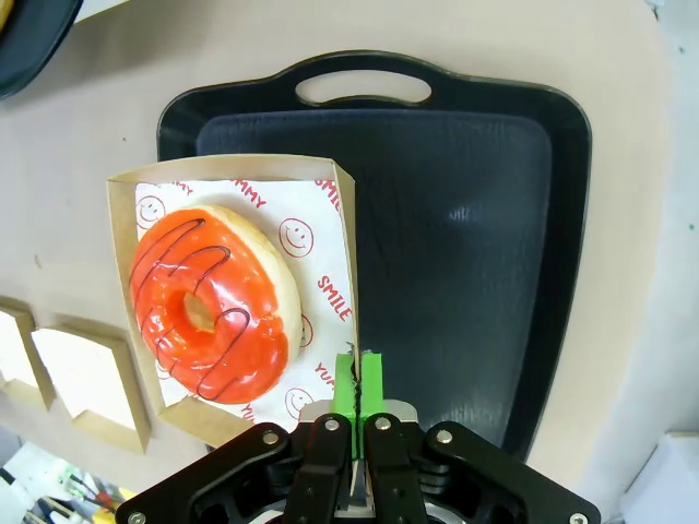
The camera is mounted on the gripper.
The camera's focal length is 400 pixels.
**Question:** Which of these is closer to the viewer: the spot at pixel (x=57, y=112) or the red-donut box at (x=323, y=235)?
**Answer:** Going with the red-donut box at (x=323, y=235).

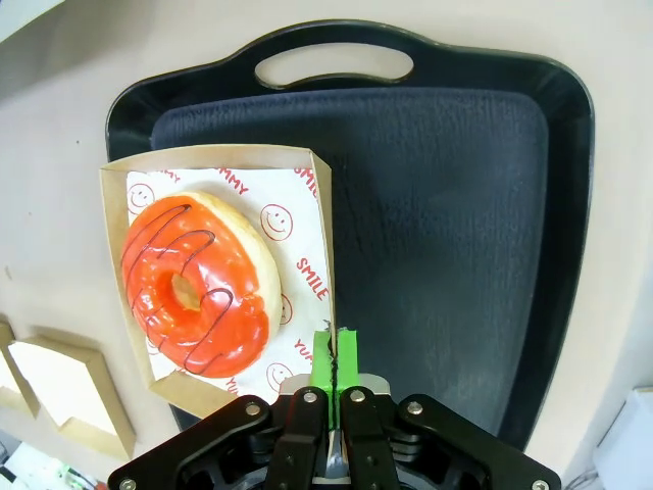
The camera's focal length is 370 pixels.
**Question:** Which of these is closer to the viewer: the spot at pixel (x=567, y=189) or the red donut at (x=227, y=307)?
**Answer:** Going with the red donut at (x=227, y=307).

